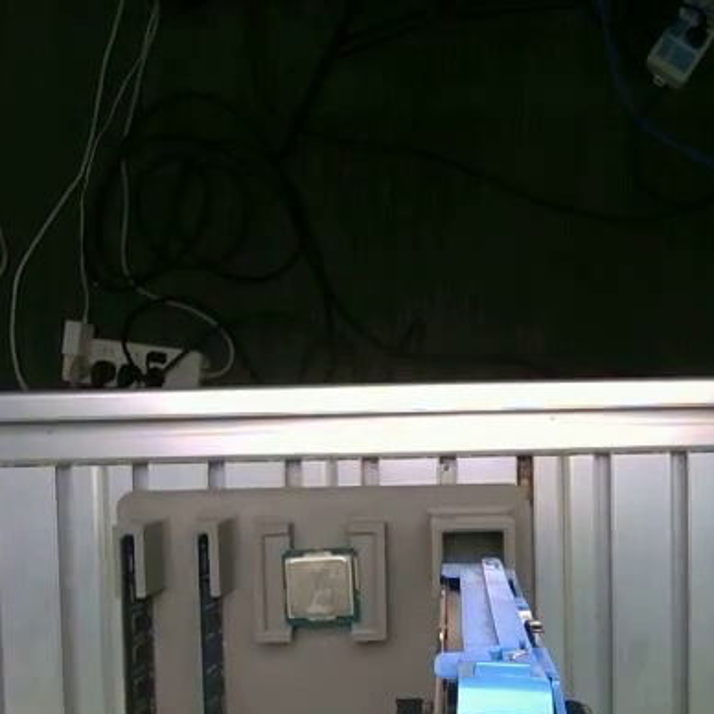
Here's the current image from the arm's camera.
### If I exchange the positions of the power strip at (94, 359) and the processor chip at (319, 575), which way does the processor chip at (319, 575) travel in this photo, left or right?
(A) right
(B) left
(B) left

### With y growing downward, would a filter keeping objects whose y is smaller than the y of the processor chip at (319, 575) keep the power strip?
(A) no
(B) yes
(B) yes

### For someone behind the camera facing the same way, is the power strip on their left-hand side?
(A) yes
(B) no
(A) yes

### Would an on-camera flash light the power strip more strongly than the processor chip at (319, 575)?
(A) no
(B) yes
(A) no

